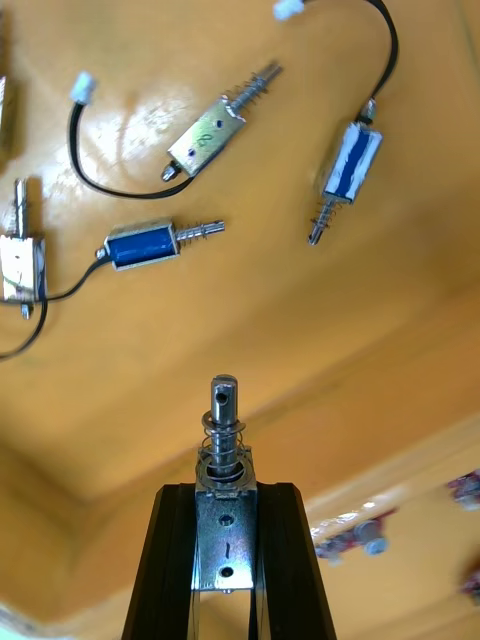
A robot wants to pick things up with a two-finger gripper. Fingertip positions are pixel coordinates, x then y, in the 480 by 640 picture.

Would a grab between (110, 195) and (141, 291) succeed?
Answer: Yes

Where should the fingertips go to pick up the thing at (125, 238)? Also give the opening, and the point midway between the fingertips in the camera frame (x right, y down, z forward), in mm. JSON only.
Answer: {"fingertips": [[133, 194], [161, 283]], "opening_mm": 43, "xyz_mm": [-38, -32, 180]}

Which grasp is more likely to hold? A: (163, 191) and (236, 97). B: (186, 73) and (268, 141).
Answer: B

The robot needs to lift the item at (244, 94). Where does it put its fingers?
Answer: [[180, 93], [246, 163]]

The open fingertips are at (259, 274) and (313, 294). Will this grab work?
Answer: No

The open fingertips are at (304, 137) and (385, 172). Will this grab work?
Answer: Yes

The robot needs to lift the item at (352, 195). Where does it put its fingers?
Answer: [[298, 161], [376, 188]]

